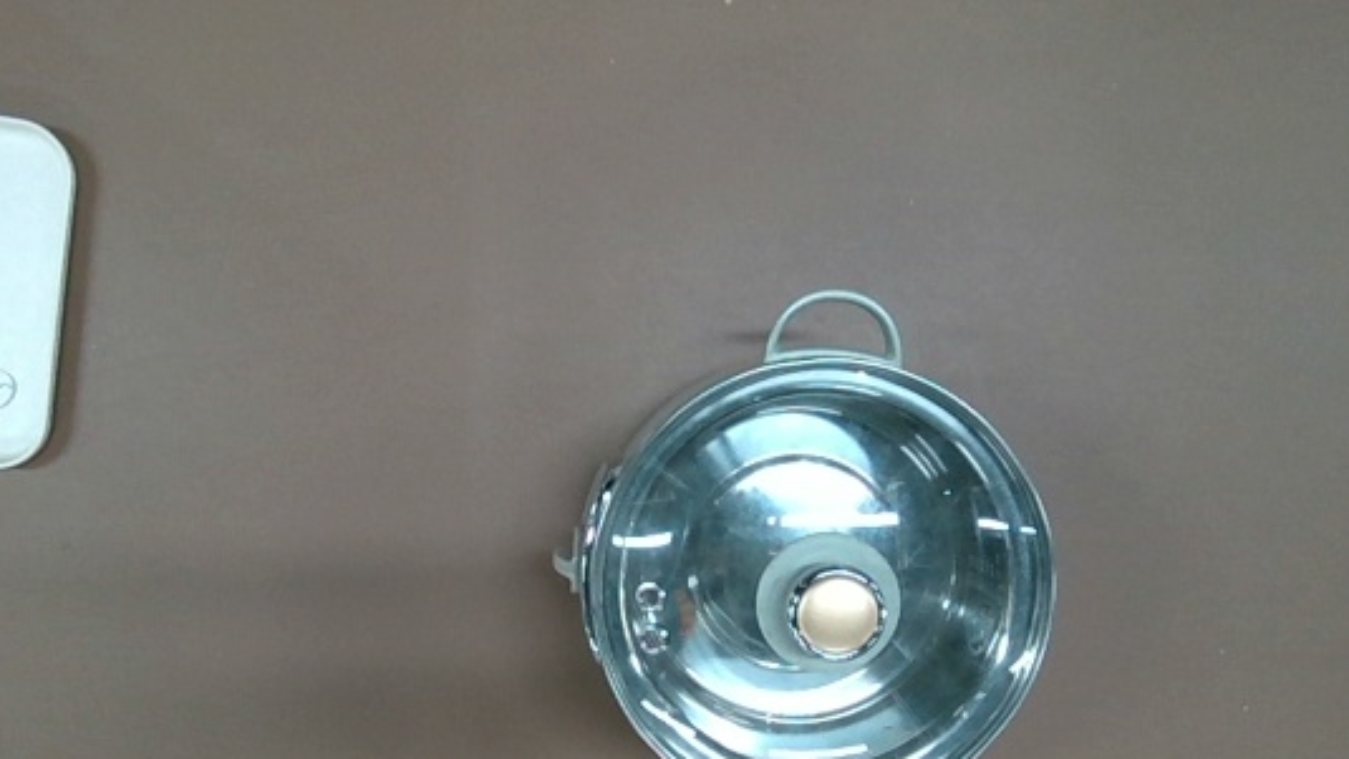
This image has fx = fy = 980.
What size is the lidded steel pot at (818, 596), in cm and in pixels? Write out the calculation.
Real size ≈ 24.2 cm
Edges: (651, 740), (990, 424)
Size in the image = √((990 − 651)² + (740 − 424)²) = 463 px
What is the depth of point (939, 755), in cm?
53.1
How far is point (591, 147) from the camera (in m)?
0.613
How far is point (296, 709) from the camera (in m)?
0.649
